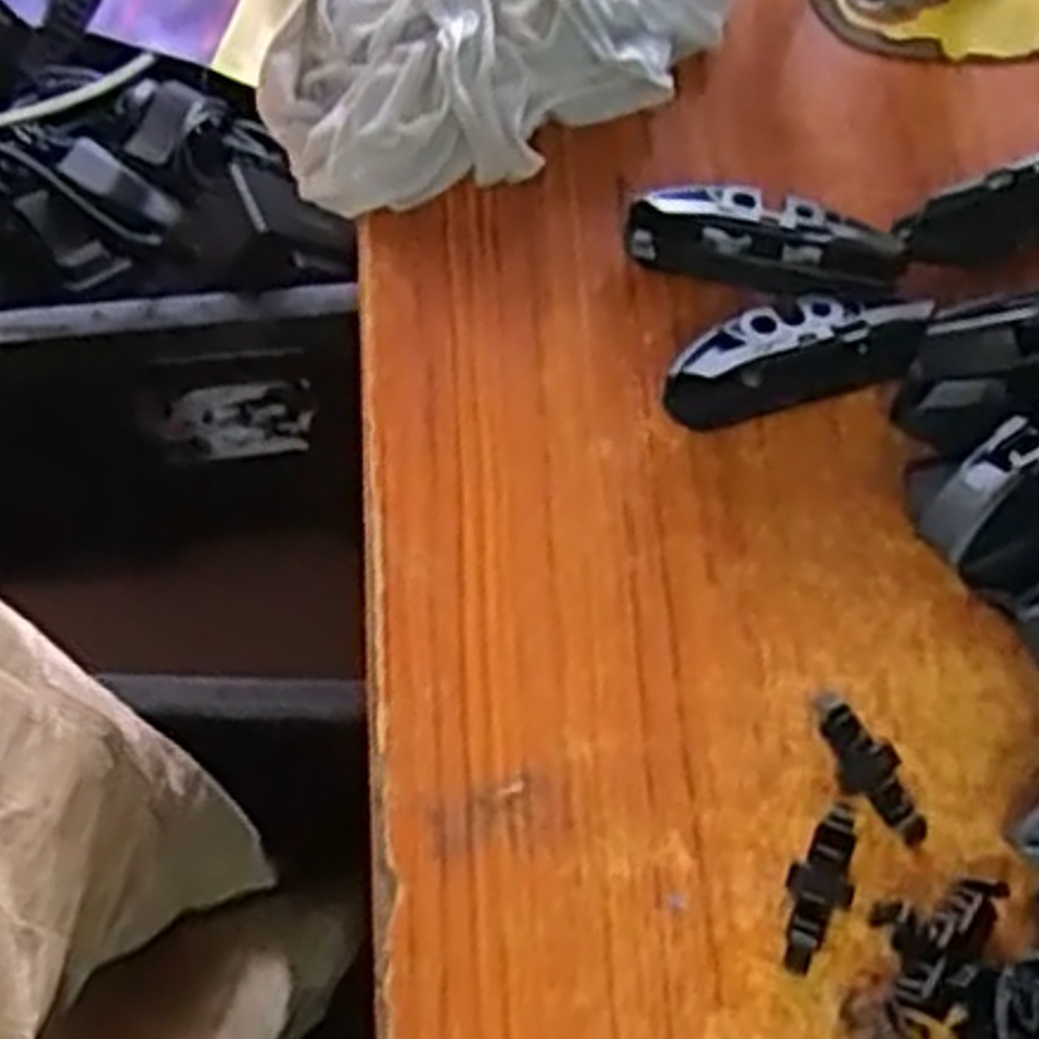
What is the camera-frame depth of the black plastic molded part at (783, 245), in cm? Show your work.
Opposite edges: (625, 212), (909, 265)
Actual size across the line of sight ~ 7.5 cm
Size in pixels = sqrt((909 - 625)**2 + (265 - 212)**2) = 289 px
Focal length ~ 1470 px
Distance from the camera = focal length * actual size / size in pixels = 1470 * 7.5 / 289 = 38.1 cm
